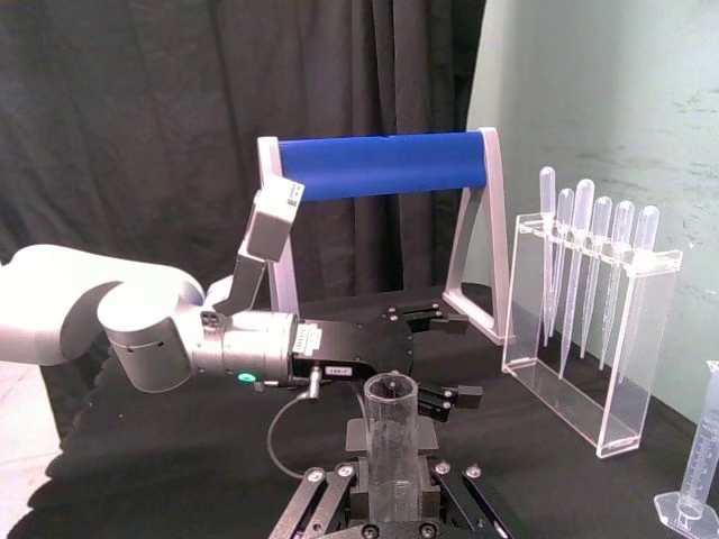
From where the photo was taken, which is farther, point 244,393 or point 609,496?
point 244,393

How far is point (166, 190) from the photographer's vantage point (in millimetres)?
1140

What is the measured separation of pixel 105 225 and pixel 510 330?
107.0 cm

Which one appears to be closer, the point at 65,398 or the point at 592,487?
the point at 592,487

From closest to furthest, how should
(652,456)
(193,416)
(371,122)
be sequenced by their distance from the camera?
(652,456)
(193,416)
(371,122)

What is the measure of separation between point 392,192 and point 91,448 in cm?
42.4

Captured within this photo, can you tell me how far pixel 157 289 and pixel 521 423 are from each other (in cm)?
36.7

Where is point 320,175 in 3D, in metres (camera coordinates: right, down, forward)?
(-0.050, -0.116, 0.511)

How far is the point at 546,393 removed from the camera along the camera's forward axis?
1.599 feet

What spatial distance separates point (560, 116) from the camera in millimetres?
973

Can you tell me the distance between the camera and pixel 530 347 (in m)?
0.538

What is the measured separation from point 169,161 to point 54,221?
0.335 meters

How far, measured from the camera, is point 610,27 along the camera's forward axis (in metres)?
0.808

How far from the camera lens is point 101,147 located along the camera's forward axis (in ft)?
3.558

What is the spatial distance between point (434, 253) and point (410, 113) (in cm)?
28.0

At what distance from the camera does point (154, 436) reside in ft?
1.475

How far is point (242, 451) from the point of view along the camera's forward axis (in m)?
0.425

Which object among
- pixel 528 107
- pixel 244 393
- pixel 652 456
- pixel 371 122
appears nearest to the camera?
pixel 652 456

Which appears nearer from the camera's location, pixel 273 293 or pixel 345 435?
pixel 345 435

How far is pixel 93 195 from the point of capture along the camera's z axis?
3.664 ft

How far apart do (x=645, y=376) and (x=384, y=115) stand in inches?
29.87

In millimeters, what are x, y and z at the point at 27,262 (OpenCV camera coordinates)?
(-278, -12, 362)

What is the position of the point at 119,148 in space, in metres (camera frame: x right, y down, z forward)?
(-0.607, -0.318, 1.091)
